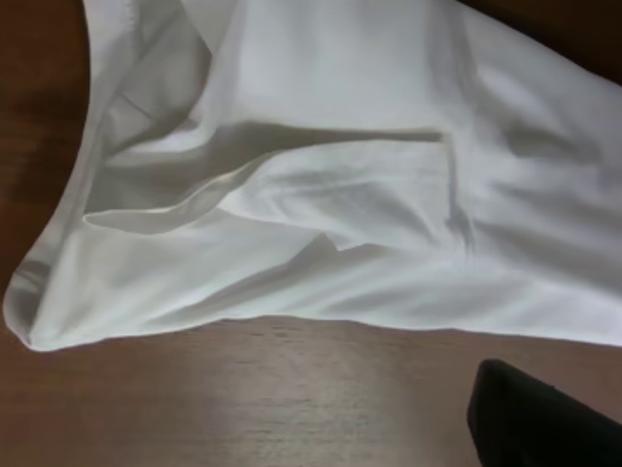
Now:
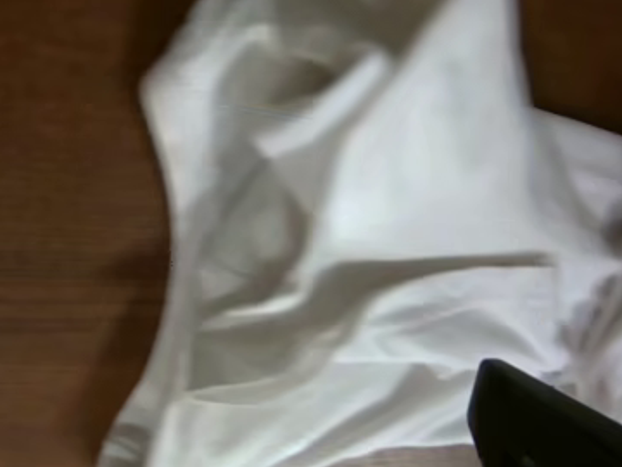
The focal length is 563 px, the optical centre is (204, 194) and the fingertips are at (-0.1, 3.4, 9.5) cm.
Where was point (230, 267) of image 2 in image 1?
[139, 108]
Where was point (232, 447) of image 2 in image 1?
[129, 283]
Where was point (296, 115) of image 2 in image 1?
out of view
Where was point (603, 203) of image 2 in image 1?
[505, 98]
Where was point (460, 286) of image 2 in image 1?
[360, 157]
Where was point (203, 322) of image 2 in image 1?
[108, 157]
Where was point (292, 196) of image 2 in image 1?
[201, 41]
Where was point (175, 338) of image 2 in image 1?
[82, 174]
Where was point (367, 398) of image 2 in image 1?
[268, 261]
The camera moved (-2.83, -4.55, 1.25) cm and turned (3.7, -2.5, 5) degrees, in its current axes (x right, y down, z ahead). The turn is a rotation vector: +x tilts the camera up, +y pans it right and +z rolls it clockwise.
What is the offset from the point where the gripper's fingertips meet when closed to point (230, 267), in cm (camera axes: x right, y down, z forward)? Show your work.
In image 1: (139, 108)
Lens distortion: small
With the camera's turn undone = (139, 108) rotated by (-3.7, 2.5, -5) degrees = (159, 150)
Disparity in y = 150 - 267 = -117 px
Pixels from centre = 150 - 194 = -44 px
Depth = (focal length · move down - pixels from centre · move ahead) / disparity = (563 · (-4.55) - (-44) · 1.25) / (-117) = (-2561.65 - (-55)) / (-117) = -2506.65 / (-117) = 21.4 cm
Right of the camera = (x - centre x) · depth / focal length = (230 - 204) · 21.4 / 563 = 1.0 cm
Down from the camera = (y - centre y) · depth / focal length = (267 - 194) · 21.4 / 563 = 2.8 cm
Offset = (right, down, depth) - fingertips = (1.0, 2.8, 21.4) - (-0.1, 3.4, 9.5) = (1.1, -0.6, 11.9) cm
Between the fingers? no
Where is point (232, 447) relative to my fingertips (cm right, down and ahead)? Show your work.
In image 1: (129, 283)
Lens distortion: small
With the camera's turn undone = (129, 283) rotated by (-3.7, 2.5, -5) degrees = (163, 325)
Disparity in y = 325 - 447 = -122 px
Pixels from centre = 325 - 194 = 131 px
Depth = (focal length · move down - pixels from centre · move ahead) / disparity = (563 · (-4.55) - 131 · 1.25) / (-122) = (-2561.65 - 163.75) / (-122) = -2725.4 / (-122) = 22.3 cm
Right of the camera = (x - centre x) · depth / focal length = (232 - 204) · 22.3 / 563 = 1.1 cm
Down from the camera = (y - centre y) · depth / focal length = (447 - 194) · 22.3 / 563 = 10.0 cm
Offset = (right, down, depth) - fingertips = (1.1, 10.0, 22.3) - (-0.1, 3.4, 9.5) = (1.2, 6.6, 12.8) cm
Between the fingers? no
